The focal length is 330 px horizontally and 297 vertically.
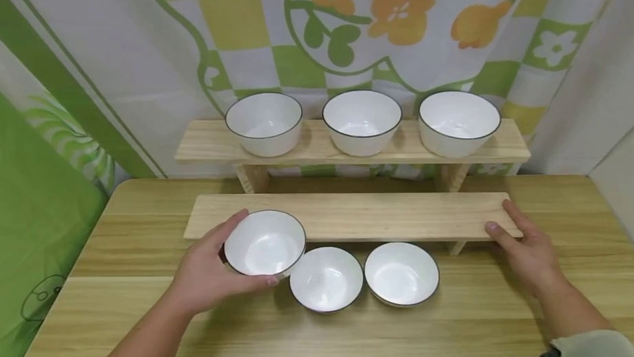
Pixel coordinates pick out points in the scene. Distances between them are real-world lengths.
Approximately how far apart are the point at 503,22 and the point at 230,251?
0.494 metres

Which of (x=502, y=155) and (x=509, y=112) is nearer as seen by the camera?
(x=502, y=155)

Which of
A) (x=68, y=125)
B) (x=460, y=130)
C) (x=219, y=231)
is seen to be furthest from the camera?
(x=68, y=125)

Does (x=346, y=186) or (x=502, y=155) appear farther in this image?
(x=346, y=186)

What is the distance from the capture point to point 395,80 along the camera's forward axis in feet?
1.683

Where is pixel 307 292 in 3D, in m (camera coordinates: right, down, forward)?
(-0.016, 0.204, 0.527)

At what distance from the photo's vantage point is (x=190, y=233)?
56.9 cm

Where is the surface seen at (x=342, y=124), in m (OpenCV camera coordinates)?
(0.039, -0.092, 0.520)

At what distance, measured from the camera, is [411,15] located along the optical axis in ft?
1.420

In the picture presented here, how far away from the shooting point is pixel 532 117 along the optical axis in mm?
549

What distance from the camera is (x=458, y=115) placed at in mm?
500

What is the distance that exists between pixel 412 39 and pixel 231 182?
0.477 meters

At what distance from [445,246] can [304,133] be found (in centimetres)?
34.1

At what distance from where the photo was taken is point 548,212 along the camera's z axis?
654mm

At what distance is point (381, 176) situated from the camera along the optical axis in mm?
704

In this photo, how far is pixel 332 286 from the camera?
0.534m

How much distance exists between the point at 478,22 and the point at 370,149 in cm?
22.4

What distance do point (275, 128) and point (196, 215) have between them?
0.219 m

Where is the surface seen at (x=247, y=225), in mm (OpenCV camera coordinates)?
(-101, 77, 494)

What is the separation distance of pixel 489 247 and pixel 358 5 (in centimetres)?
47.0

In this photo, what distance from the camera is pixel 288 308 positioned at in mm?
534

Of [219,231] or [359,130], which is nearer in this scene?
[219,231]

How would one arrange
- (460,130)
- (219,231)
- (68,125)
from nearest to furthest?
(219,231), (460,130), (68,125)
